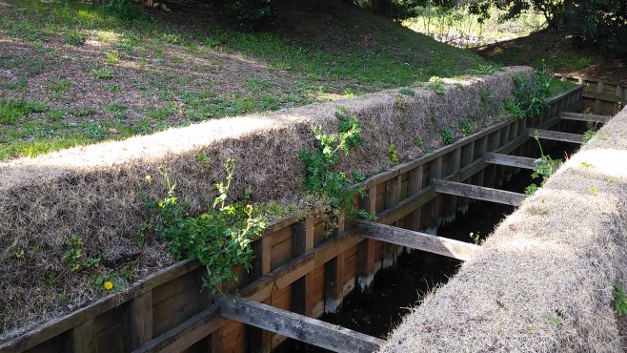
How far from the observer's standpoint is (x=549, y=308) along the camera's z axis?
3.81 m

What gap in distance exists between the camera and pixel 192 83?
10.9m

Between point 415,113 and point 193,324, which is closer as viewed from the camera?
point 193,324

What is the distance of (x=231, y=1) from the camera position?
16.6 meters

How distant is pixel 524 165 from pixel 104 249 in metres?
8.47

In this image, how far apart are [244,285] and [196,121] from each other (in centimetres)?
306

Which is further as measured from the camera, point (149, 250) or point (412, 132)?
point (412, 132)

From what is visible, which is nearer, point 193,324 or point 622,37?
point 193,324

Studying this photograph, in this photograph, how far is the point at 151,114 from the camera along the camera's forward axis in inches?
350

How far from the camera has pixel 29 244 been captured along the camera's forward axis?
4.98 m

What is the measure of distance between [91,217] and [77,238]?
10.2 inches

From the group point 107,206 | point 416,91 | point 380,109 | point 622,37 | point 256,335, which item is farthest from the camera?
point 622,37

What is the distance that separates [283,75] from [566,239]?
898 centimetres

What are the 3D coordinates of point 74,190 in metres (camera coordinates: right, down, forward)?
(-2.07, 0.12, 5.41)

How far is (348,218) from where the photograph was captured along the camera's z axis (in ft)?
27.1

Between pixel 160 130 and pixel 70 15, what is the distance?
720 centimetres

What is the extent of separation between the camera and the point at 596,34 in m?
22.1

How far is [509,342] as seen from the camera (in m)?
3.47

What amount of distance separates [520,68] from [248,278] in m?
12.5

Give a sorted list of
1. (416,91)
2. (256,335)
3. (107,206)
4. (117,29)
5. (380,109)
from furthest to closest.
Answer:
(117,29) > (416,91) > (380,109) > (256,335) > (107,206)

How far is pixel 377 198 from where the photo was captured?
29.9 feet

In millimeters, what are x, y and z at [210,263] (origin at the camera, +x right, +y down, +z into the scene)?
(-1001, 856, 5918)

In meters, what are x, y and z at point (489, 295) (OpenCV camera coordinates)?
(1.24, 0.84, 4.03)
